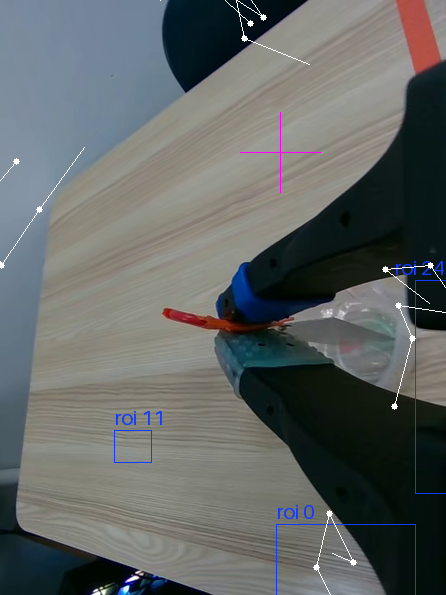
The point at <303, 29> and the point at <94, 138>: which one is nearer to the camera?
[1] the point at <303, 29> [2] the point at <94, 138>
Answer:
[1] the point at <303, 29>
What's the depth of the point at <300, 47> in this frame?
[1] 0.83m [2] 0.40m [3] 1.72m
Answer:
[2] 0.40m
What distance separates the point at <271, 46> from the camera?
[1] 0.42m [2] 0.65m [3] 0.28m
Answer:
[1] 0.42m
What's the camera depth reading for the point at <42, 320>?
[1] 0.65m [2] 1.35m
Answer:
[1] 0.65m
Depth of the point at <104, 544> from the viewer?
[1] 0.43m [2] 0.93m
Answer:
[1] 0.43m
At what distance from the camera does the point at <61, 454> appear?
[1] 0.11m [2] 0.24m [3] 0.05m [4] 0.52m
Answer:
[4] 0.52m
